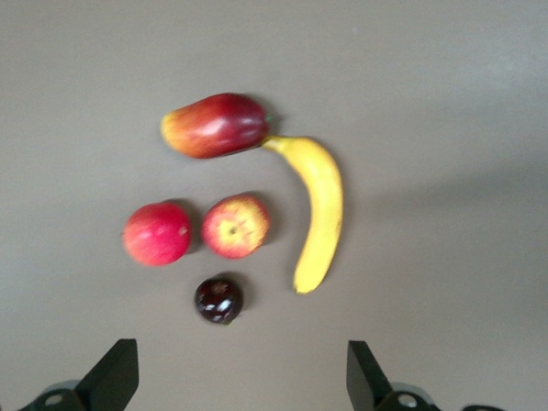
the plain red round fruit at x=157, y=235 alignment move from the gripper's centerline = 11.1 cm left / 2.9 cm up
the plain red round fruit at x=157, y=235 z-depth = 40.1 cm
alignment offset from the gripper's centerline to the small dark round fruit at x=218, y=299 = 4.6 cm left / 5.2 cm down
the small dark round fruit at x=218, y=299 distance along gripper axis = 26.1 cm
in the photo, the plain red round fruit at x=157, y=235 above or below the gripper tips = above
